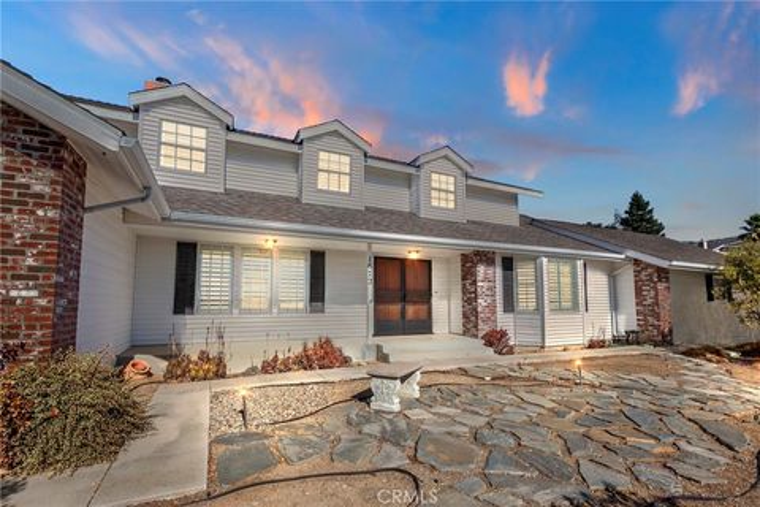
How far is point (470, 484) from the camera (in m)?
3.18
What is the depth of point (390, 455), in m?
3.70
